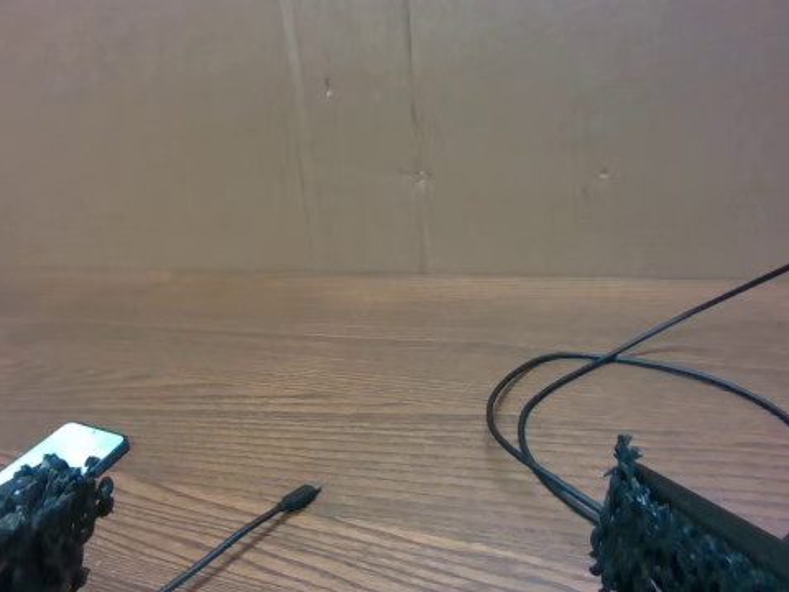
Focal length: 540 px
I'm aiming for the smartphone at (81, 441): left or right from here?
left
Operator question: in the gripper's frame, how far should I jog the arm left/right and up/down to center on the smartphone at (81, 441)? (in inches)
8.7 in left; 8.5 in down
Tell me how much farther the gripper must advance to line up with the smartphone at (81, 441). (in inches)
~10.6 in
